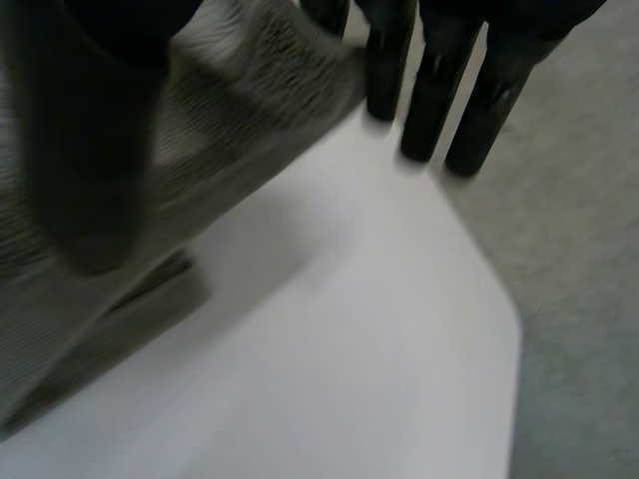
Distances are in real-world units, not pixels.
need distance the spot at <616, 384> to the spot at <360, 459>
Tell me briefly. Estimated: 484 mm.
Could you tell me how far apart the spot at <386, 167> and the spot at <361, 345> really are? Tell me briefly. Approximately 234 mm.
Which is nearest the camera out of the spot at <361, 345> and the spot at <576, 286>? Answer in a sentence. The spot at <361, 345> is the nearer one.
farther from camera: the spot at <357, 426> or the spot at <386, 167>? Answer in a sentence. The spot at <386, 167> is deeper.
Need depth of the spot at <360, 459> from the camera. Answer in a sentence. The camera is 230 mm from the spot at <360, 459>.
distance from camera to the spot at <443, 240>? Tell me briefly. 463 mm from the camera.
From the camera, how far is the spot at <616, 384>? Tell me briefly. About 525 mm from the camera.
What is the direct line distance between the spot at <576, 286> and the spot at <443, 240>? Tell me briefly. approx 199 mm
